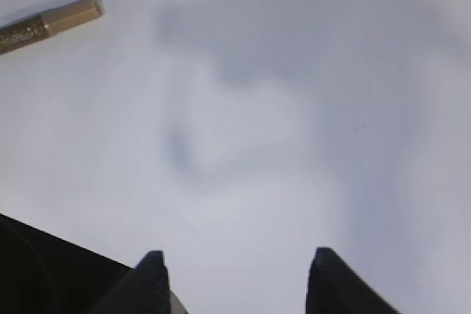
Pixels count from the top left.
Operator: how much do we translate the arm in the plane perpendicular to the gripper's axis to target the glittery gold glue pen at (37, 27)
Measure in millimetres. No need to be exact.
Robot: 112mm to the left and 36mm up
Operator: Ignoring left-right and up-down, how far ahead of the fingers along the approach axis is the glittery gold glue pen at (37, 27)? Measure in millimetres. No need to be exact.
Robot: approx. 182mm
